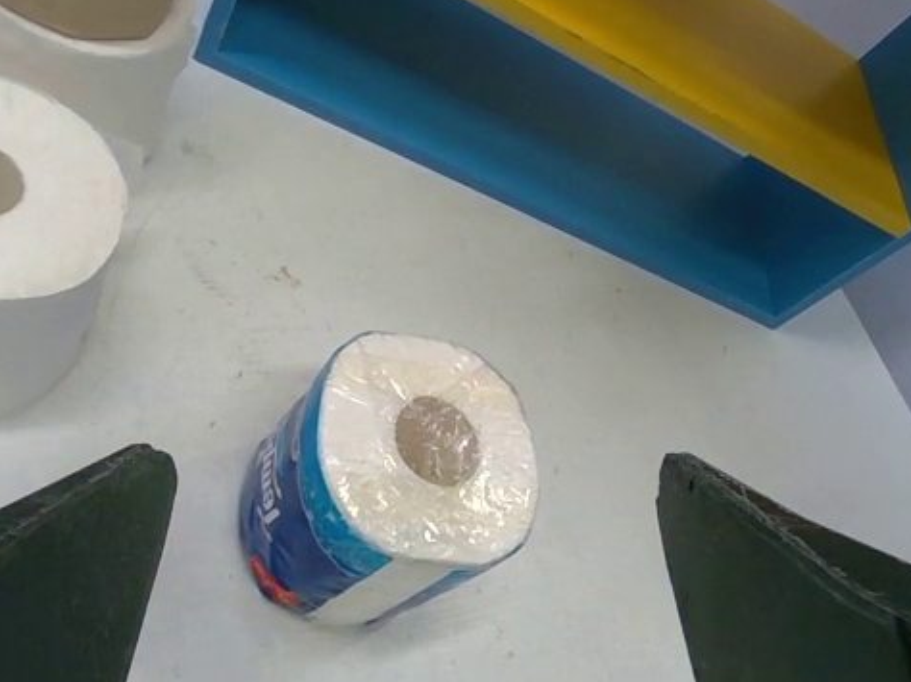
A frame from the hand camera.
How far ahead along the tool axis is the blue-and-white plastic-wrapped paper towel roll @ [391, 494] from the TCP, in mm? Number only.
86
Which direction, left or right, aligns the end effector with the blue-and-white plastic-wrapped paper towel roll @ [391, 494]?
left
